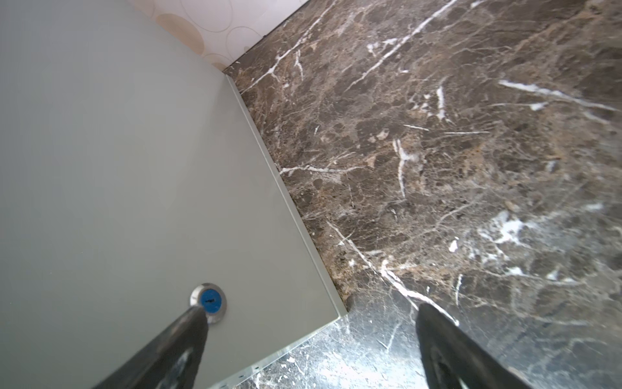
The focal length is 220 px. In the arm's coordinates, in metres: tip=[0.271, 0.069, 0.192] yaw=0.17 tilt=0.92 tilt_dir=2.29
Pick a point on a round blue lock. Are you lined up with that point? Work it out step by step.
Round blue lock: pixel (208, 301)
Spot straight below the gripper: (402, 281)
Error right in the image ≈ -0.092 m
Error up in the image ≈ -0.003 m
Image right, in the arm's axes = (cos(yaw), sin(yaw)) = (cos(0.17), sin(0.17)) = (0.986, 0.169)
Image up, in the arm's axes = (-sin(yaw), cos(yaw)) = (-0.169, 0.986)
Move = error right * image right + error up * image up = -0.092 * (0.986, 0.169) + (-0.003) * (-0.169, 0.986) = (-0.090, -0.019) m
New position = tip + move = (0.271, 0.069) + (-0.090, -0.019) = (0.181, 0.050) m
Distance to move = sqrt((-0.090)^2 + (-0.019)^2) = 0.092 m
Lined up (within 0.02 m)? 0.092 >= 0.02, so no
